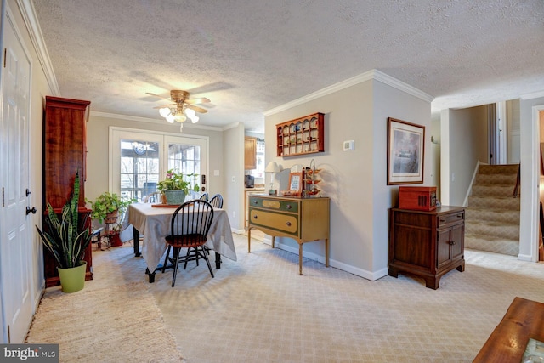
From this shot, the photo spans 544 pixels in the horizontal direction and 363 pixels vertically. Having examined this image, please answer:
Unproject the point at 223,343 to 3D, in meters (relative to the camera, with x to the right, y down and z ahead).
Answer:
(-0.33, 1.11, 1.83)

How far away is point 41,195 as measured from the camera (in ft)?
8.64

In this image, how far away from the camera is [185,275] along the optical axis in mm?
3078

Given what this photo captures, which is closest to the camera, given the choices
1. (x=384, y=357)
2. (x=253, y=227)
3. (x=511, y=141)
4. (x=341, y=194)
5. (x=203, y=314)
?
(x=384, y=357)

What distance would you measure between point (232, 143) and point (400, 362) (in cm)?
478

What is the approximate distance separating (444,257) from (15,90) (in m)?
3.94

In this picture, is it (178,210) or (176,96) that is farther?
(176,96)

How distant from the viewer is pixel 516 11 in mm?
1861

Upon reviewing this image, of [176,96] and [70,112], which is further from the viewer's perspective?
[176,96]

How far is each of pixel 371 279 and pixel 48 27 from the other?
3.77m

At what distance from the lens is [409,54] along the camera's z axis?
99.6 inches

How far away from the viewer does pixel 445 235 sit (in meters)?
2.90

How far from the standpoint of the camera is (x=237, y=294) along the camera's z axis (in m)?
2.59

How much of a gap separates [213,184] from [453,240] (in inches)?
176

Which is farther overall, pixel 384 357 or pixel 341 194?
pixel 341 194

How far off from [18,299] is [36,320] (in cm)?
51

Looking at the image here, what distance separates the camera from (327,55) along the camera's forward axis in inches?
100

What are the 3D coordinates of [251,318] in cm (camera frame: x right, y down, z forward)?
(-17, 111, 215)

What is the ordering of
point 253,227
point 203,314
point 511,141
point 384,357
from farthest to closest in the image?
point 511,141 → point 253,227 → point 203,314 → point 384,357

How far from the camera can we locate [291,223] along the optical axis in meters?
3.25

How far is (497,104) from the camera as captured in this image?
630 cm

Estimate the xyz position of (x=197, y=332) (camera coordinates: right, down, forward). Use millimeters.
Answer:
(-546, 1111, 1952)

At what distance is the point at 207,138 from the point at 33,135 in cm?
362
